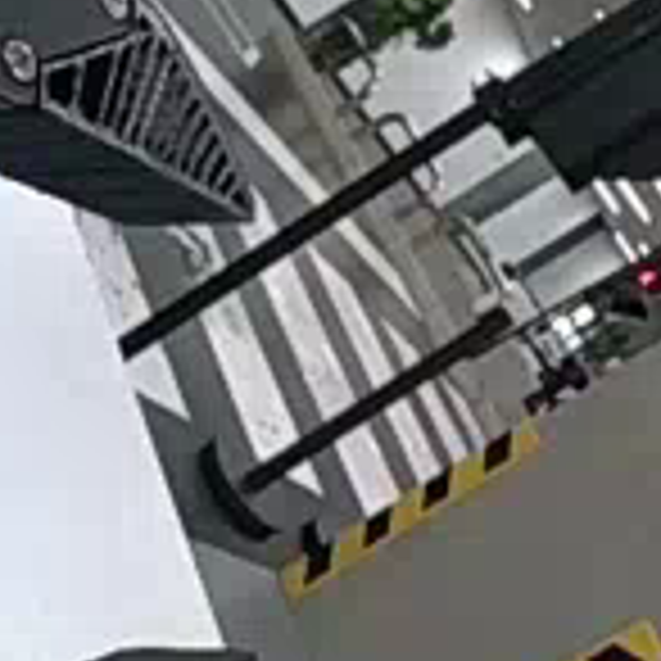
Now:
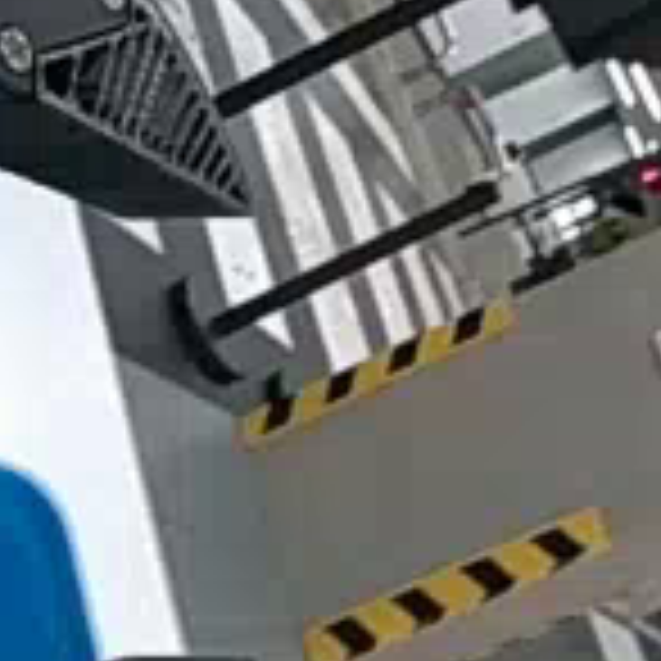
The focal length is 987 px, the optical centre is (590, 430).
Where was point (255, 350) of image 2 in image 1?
[289, 502]
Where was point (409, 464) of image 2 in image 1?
[454, 598]
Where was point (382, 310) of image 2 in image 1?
[406, 448]
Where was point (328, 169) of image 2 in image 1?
[338, 317]
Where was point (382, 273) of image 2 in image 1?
[402, 412]
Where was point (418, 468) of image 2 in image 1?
[464, 601]
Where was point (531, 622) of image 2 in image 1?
out of view
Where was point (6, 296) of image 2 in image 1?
[88, 514]
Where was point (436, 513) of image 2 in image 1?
[488, 645]
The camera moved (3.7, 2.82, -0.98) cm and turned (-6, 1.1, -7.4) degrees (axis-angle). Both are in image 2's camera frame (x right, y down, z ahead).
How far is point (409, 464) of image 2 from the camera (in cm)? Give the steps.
Same point in image 1: (454, 598)
Lens distortion: small
With the camera's turn undone = (454, 598) rotated by (6, -1.1, 7.4) degrees = (423, 474)
Disparity in x = 423 − 409 = 14 px
Pixels from centre = 423 − 590 = -167 px
Depth = (focal length × move right − pixels from centre × move ahead) ÷ disparity = (987 × 3.7 − (-167) × (-0.98)) ÷ 14 = (3651.9 − 163.66) ÷ 14 = 3488.24 ÷ 14 = 249.2 cm
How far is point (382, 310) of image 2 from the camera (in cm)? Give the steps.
Same point in image 1: (406, 448)
Lens distortion: small
With the camera's turn undone = (406, 448) rotated by (6, -1.1, 7.4) degrees = (391, 319)
Disparity in x = 391 − 382 = 9 px, too small to triangulate
Depth ≈ 477.6 cm
